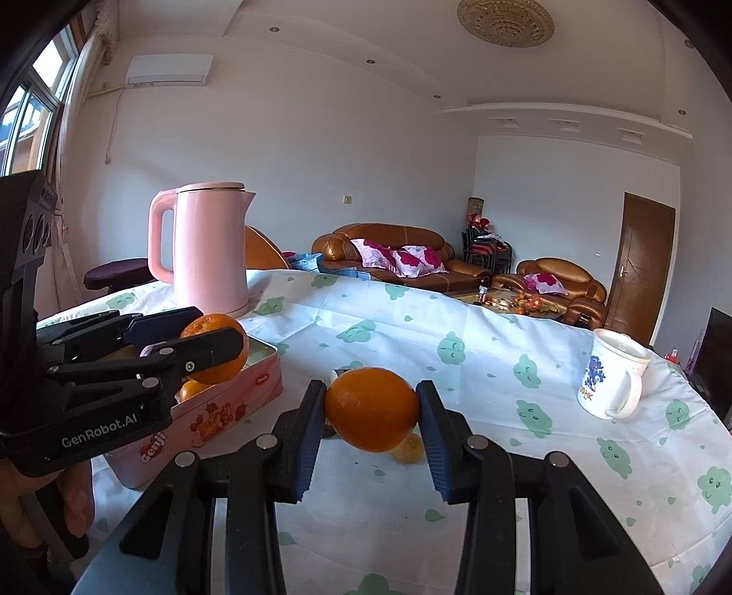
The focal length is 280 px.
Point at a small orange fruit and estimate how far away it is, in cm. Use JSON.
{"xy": [372, 408], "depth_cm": 10.2}
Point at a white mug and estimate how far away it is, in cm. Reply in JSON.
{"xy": [603, 401], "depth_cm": 25.0}
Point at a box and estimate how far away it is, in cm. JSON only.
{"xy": [222, 405], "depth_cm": 20.5}
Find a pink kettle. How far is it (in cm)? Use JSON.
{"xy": [207, 275], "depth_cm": 39.2}
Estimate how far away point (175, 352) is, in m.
0.103
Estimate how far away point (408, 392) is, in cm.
10.8
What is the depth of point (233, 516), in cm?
4.6
